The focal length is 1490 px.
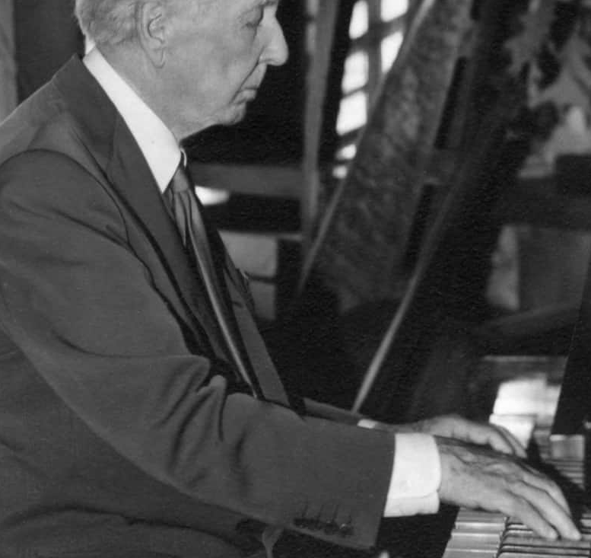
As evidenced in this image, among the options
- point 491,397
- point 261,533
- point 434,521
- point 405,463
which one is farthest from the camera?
point 491,397

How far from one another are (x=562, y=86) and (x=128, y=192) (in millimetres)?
3181

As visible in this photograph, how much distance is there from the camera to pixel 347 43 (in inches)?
227

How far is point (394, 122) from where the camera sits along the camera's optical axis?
5.12 metres

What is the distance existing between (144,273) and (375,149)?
329 cm

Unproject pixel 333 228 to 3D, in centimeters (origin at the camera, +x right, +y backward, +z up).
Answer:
(13, -508, 17)

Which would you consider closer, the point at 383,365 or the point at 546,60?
the point at 383,365

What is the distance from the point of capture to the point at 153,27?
6.78 feet

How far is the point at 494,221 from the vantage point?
5206 millimetres

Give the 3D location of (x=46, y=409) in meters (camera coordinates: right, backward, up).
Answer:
(-0.34, -2.00, -0.18)

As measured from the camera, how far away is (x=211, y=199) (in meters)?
6.74

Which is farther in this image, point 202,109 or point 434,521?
point 434,521

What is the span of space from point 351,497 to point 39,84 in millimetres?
3528

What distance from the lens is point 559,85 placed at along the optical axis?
16.3 ft

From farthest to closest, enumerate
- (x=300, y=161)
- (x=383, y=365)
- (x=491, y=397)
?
(x=300, y=161) > (x=383, y=365) > (x=491, y=397)

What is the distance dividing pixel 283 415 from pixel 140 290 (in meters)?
0.24

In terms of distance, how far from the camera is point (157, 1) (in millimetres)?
2062

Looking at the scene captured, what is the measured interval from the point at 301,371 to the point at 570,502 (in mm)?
2477

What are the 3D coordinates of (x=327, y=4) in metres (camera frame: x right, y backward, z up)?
(0.12, -5.64, 1.02)

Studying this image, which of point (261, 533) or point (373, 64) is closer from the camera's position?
point (261, 533)

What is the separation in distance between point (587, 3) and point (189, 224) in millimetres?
2970

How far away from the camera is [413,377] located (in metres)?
3.96

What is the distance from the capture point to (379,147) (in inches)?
202
